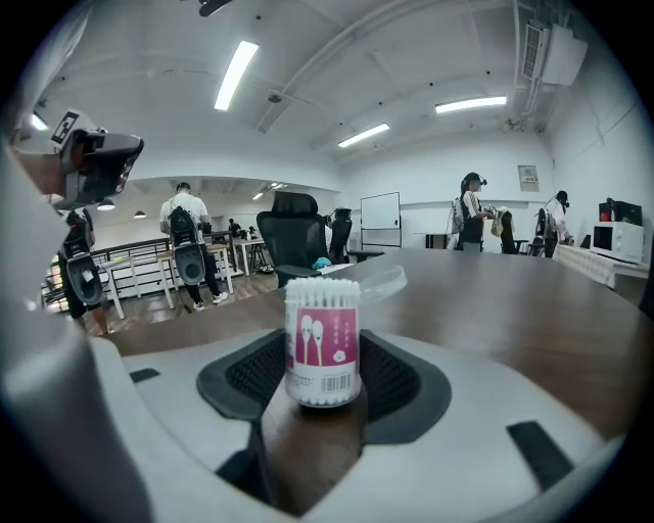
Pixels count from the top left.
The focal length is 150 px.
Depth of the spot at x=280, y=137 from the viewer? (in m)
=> Estimated at 3.43m.
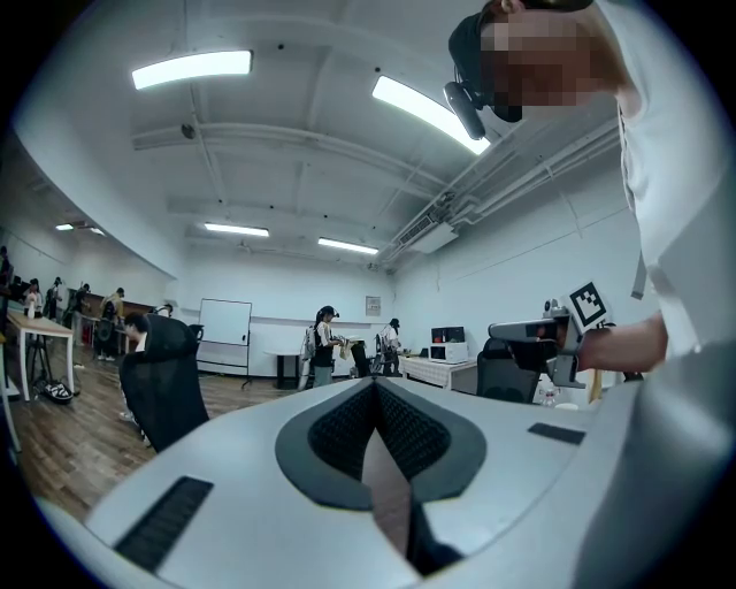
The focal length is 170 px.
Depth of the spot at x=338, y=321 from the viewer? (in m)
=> Estimated at 4.54m.
